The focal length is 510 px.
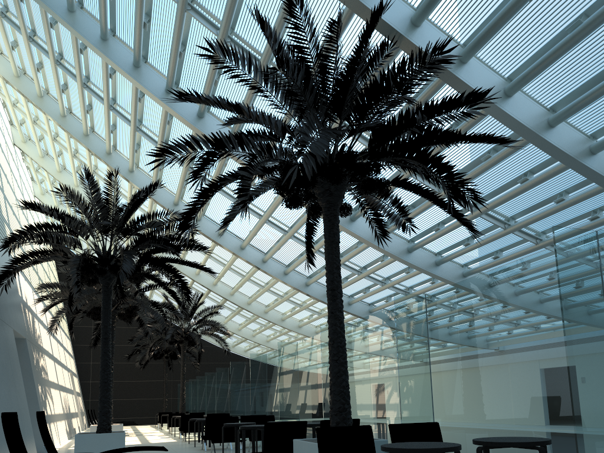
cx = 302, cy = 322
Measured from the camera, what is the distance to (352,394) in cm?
959

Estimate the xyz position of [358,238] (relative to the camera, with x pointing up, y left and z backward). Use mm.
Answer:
(2341, -1566, -14295)

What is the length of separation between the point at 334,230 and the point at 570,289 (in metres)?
3.80

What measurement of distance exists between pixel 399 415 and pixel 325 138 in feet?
14.0

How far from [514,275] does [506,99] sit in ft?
14.2

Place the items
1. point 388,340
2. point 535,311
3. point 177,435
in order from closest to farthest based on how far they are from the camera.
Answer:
point 535,311, point 388,340, point 177,435

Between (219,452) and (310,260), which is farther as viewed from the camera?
(219,452)

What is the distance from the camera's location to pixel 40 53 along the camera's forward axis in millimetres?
16070

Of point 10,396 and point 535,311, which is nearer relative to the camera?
point 535,311

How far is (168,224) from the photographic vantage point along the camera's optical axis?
38.7 feet

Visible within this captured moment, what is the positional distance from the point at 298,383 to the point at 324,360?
2884mm

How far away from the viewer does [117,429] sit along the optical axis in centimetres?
1663

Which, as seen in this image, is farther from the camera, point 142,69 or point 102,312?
point 142,69

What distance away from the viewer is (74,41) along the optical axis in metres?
13.5

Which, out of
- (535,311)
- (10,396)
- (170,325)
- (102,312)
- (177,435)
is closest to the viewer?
(535,311)

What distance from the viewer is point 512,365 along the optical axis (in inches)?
224

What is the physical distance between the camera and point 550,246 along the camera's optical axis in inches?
493

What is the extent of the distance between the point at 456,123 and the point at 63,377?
20614 mm

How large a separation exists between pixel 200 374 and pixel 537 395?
32.9 meters

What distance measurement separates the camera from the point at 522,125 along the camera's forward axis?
8.56 meters

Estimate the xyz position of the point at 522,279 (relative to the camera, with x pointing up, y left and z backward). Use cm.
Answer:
(46, -240, -559)

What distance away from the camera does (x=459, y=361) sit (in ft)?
21.6

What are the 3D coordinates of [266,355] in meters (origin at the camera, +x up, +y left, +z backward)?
(-1.00, 1.06, -15.28)
